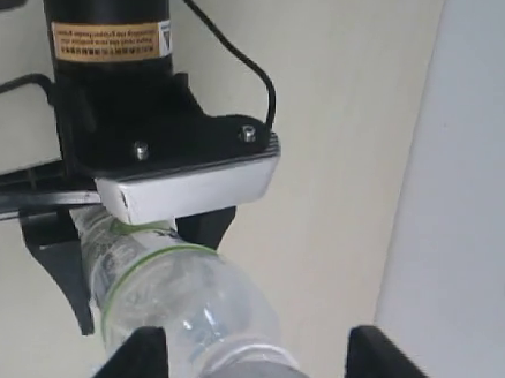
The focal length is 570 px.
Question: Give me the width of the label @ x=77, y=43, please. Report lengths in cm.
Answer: 1.5 cm

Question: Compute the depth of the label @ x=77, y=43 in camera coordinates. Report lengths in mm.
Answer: 244 mm

